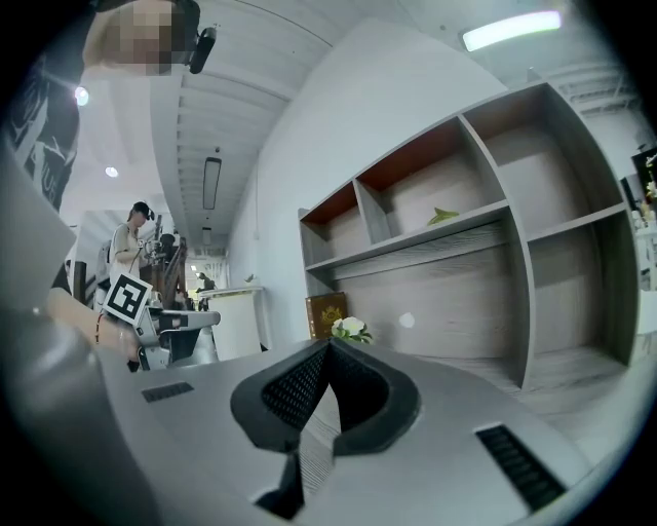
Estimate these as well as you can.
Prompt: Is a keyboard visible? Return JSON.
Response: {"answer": false}

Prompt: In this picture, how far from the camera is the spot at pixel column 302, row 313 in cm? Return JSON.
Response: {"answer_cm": 90.5}

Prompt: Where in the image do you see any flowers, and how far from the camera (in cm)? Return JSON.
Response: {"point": [349, 329], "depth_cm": 41.9}

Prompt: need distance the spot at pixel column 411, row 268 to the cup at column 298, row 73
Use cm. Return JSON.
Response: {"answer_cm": null}

